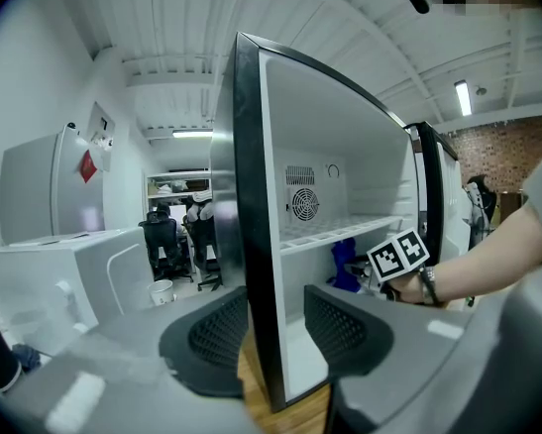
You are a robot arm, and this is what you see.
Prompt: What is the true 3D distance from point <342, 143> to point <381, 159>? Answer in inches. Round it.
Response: 5 inches

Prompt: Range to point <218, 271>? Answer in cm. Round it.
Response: 169 centimeters

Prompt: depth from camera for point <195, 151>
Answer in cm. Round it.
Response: 335 centimeters

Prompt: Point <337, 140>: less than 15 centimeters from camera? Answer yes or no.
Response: no

